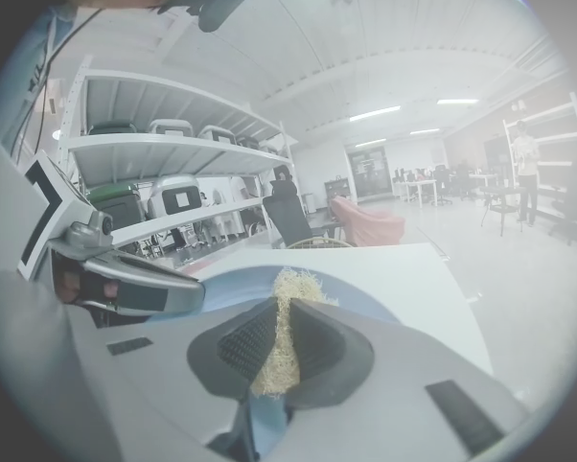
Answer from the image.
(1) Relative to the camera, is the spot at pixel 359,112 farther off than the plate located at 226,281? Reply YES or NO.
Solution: YES
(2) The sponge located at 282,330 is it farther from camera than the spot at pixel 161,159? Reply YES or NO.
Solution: NO
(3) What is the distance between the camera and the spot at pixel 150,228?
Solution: The photo places the spot at pixel 150,228 at a depth of 47.9 cm.
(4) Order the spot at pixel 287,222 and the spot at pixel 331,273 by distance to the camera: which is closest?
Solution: Of the spot at pixel 287,222 and the spot at pixel 331,273, the camera is closer to the spot at pixel 331,273.
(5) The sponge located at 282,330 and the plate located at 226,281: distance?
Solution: Between the sponge located at 282,330 and the plate located at 226,281, the distance is 7.6 cm.
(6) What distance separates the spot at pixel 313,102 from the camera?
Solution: The range from the camera to the spot at pixel 313,102 is 239.9 cm.
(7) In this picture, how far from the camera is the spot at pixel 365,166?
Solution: The distance between the camera and the spot at pixel 365,166 comes out to 481.0 cm.
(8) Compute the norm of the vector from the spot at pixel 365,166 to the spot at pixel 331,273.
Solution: As the crow flies, the spot at pixel 365,166 to the spot at pixel 331,273 is 583.4 cm.
